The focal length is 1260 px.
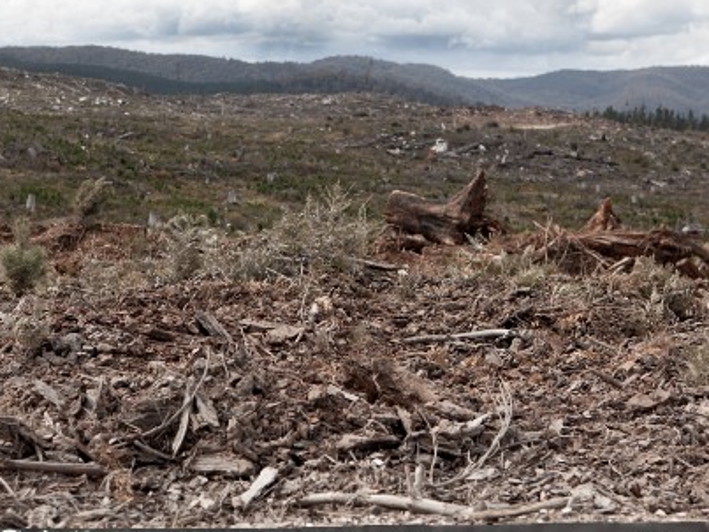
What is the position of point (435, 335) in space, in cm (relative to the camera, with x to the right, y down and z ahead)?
(181, 157, 2861)

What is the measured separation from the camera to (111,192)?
177ft

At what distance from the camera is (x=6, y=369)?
2481cm

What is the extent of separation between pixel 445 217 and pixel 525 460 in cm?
1427

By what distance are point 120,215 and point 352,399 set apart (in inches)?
999

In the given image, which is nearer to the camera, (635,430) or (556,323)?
(635,430)

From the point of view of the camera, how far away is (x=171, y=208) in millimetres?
50515

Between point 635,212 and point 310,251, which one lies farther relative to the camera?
point 635,212

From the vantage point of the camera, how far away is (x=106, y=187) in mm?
53556

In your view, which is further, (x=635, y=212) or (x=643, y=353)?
(x=635, y=212)

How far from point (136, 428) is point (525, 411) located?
7705 mm

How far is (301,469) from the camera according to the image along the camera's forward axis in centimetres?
2244

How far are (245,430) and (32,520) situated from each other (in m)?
4.46

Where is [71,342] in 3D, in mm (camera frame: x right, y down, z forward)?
(-5846, 1578, 25663)

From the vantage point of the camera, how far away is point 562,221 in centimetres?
5652

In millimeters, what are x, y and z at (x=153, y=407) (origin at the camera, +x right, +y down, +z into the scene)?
(-3688, 2609, 22965)

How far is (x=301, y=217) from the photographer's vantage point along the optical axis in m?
33.6

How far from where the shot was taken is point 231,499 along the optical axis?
21.3 meters

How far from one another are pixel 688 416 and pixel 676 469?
2143mm

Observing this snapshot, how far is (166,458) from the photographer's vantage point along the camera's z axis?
73.1ft

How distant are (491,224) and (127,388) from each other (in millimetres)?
16457

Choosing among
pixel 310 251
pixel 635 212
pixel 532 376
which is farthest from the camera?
pixel 635 212

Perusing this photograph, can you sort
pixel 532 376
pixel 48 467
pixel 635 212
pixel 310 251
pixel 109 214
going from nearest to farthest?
pixel 48 467
pixel 532 376
pixel 310 251
pixel 109 214
pixel 635 212
